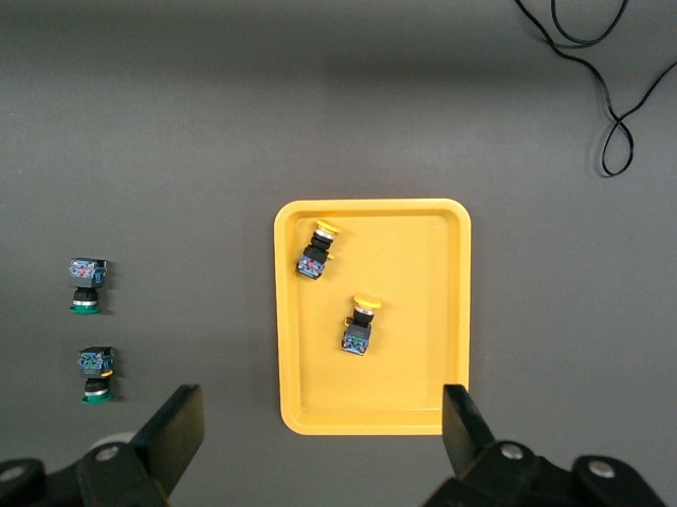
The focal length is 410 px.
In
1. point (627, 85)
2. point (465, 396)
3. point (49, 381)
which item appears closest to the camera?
point (465, 396)

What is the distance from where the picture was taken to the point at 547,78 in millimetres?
547

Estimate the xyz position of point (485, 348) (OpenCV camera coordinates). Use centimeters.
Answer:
(20.7, 13.4, 59.0)

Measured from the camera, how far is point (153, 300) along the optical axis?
23.65 inches

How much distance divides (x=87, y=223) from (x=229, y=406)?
1.118 ft

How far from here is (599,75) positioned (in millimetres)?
544

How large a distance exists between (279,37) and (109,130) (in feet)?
0.90

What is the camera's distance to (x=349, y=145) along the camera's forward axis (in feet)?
1.86

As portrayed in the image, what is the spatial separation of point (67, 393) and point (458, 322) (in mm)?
597

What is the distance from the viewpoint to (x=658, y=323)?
576 mm

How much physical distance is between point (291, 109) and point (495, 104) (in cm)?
27.9

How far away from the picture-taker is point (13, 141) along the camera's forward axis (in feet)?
1.92

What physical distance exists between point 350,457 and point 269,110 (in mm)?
523

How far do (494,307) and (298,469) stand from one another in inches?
15.00

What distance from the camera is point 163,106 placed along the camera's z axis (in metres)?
0.57

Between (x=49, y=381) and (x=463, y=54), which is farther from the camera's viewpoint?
(x=49, y=381)

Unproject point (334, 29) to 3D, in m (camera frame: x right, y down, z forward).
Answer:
(-0.009, -0.307, 0.551)

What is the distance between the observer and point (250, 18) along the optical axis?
554 mm

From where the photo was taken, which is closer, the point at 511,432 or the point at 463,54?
the point at 463,54

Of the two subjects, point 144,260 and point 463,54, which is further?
point 144,260

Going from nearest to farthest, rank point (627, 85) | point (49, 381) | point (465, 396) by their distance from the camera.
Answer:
point (465, 396) → point (627, 85) → point (49, 381)

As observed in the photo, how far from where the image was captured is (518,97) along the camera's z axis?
0.55m

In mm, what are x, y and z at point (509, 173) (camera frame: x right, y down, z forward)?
(232, -112, 562)
